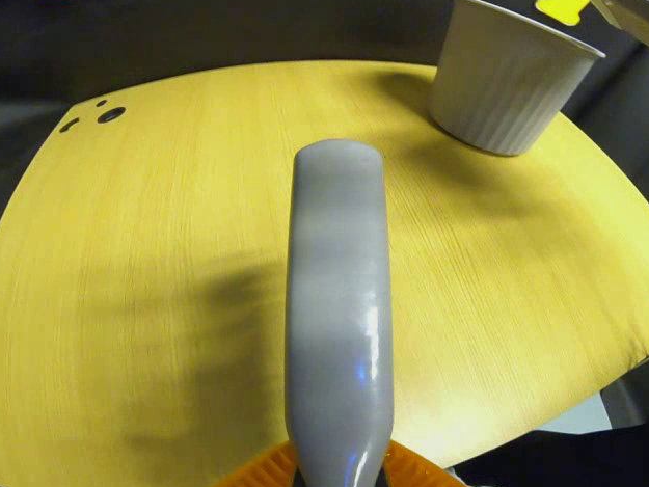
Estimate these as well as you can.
Please report the distance between the lens and the white ribbed garbage bin at (505, 80). Reply in plain English.
Close to 0.307 metres.

Is the camera more than 0.42 metres away from the yellow tabletop at (136, 303)? Write 1 for yes and 0 for no.
0

How far does the grey broom handle at (340, 324) lie from the point of view of this shot? Reply in plain English.
0.103 metres from the camera.

